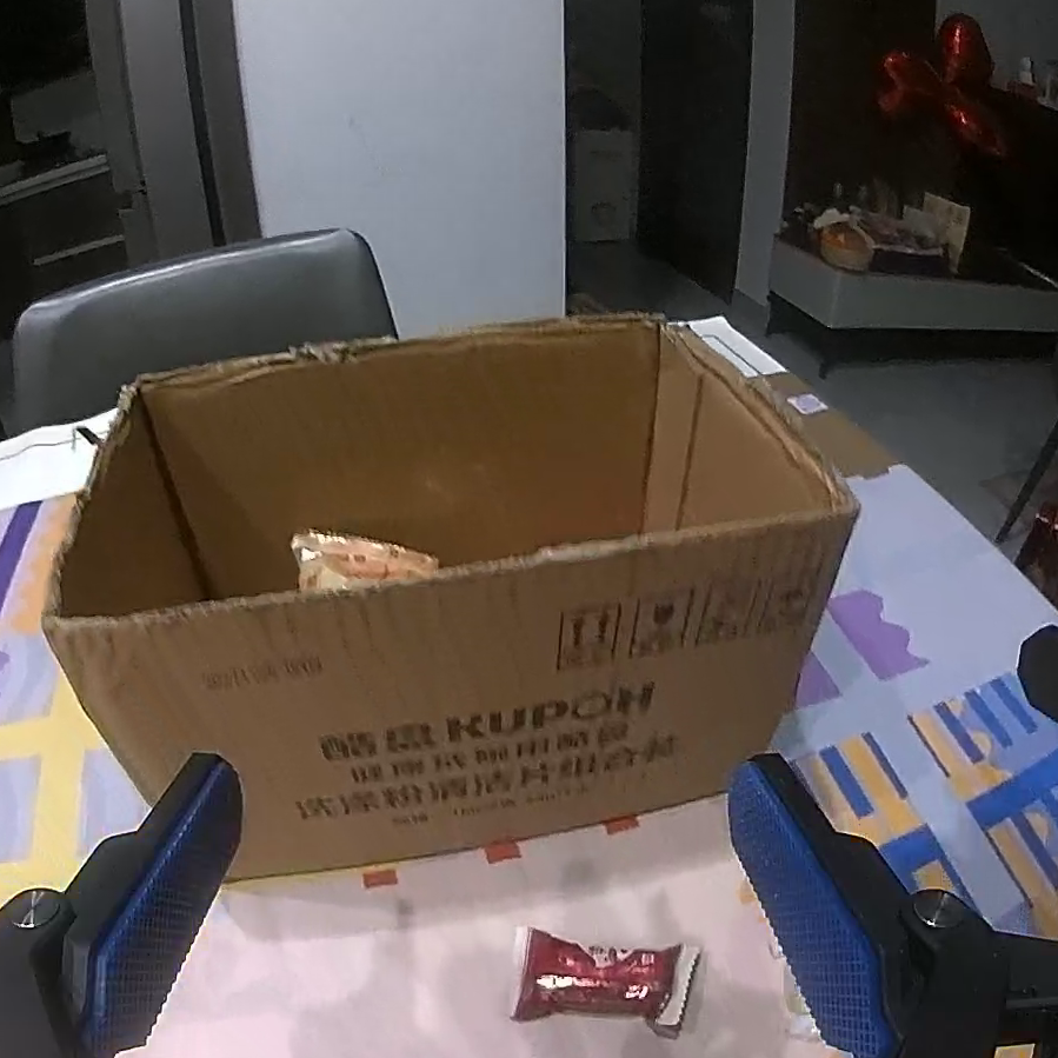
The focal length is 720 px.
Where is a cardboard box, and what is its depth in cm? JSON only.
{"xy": [391, 744], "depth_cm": 21.3}
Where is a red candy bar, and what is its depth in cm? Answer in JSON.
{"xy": [561, 977], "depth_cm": 21.8}
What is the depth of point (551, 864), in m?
0.270
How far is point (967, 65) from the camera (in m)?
1.705
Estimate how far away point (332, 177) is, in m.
1.171
